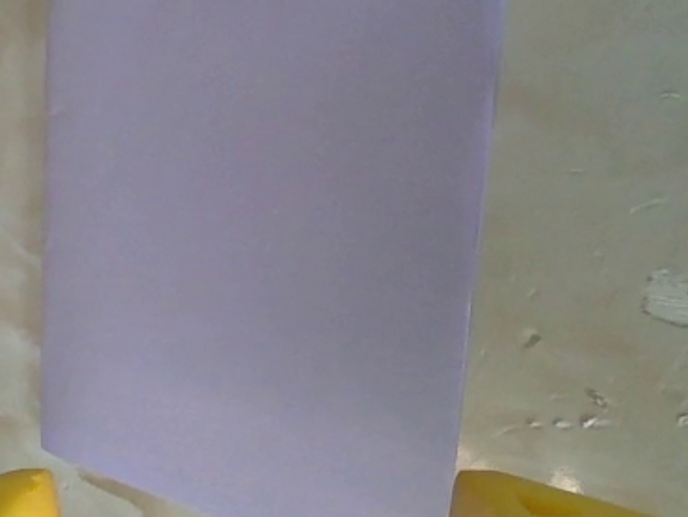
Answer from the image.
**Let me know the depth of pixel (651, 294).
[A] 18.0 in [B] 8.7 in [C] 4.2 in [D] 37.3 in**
[C] 4.2 in

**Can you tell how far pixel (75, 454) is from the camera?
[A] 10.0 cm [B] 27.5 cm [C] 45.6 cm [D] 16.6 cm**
[D] 16.6 cm

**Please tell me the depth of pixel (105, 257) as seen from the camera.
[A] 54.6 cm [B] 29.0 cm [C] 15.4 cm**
[C] 15.4 cm

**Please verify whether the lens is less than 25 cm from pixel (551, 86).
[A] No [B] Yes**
[B] Yes

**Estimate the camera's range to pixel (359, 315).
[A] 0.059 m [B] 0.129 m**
[B] 0.129 m

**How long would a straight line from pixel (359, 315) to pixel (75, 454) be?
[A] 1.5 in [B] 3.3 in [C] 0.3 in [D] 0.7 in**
[B] 3.3 in

